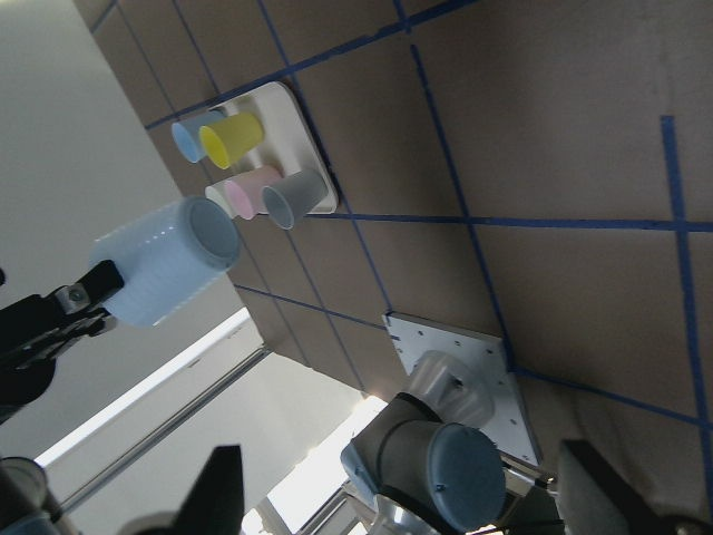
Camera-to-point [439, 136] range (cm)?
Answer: 60cm
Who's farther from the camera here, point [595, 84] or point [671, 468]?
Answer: point [671, 468]
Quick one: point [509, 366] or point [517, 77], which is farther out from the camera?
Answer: point [509, 366]
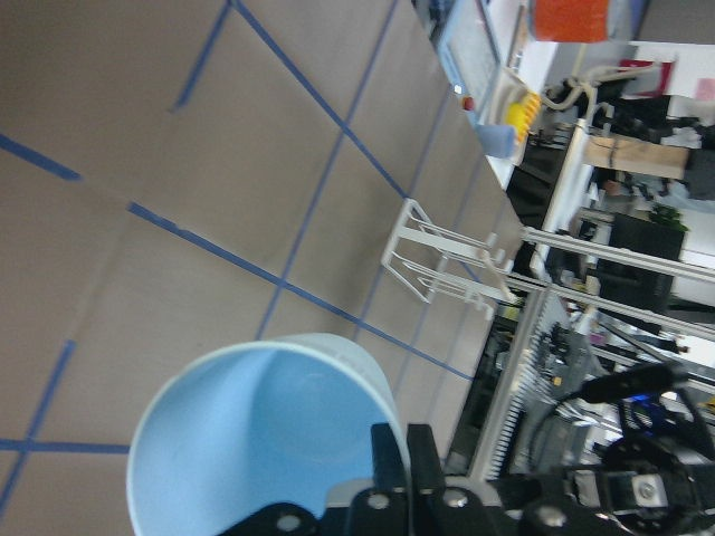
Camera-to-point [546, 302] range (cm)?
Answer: 206cm
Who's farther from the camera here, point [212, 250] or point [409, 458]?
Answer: point [212, 250]
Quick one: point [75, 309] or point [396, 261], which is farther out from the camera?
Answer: point [396, 261]
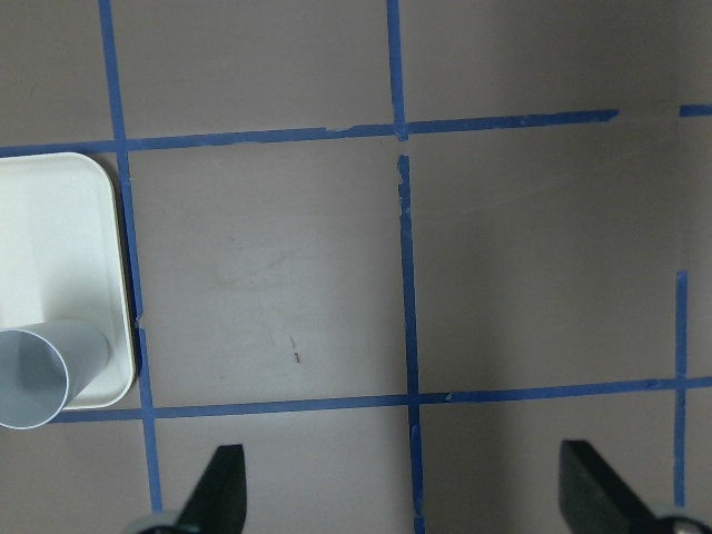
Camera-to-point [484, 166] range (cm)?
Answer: 44cm
